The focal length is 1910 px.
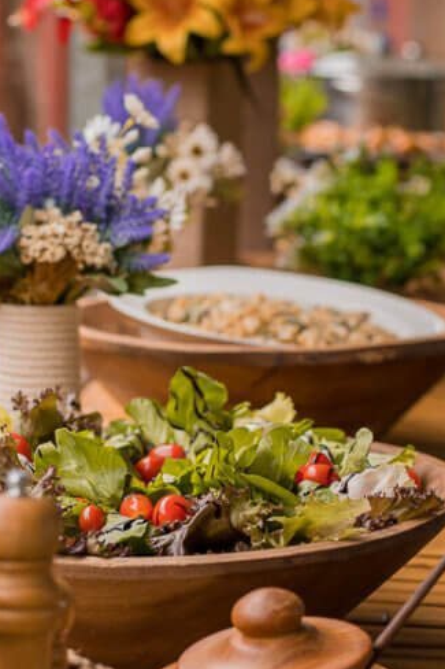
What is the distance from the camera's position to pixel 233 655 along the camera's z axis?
1.29 metres

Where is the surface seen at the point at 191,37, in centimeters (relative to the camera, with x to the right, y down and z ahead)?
(-5, -47, 305)

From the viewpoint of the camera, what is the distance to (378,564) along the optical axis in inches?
61.3

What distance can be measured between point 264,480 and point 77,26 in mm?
1561

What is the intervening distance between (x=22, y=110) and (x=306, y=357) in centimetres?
495

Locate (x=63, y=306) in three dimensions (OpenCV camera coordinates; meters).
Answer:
(-0.17, -0.03, 2.03)

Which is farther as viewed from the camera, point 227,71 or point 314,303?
point 227,71

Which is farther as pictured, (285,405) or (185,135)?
(185,135)

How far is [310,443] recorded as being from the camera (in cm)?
178

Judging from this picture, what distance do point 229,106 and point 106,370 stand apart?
0.99m

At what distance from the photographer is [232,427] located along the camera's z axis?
1783 millimetres

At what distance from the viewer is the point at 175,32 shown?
9.44 ft

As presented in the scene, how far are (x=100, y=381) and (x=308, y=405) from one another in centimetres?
27

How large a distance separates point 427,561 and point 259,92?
169cm

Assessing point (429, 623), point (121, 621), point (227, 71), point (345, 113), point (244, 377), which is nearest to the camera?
point (121, 621)

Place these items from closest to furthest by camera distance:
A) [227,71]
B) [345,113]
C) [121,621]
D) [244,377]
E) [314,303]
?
[121,621], [244,377], [314,303], [227,71], [345,113]

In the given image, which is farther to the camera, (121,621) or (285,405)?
(285,405)

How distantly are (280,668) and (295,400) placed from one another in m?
0.97

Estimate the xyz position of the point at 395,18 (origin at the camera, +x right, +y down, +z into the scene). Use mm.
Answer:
(1233, -2257, 13811)

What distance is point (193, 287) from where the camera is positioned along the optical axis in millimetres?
2647

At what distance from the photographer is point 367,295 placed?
257 centimetres

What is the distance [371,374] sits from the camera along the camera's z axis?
2230 mm

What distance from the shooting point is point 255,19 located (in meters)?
2.99
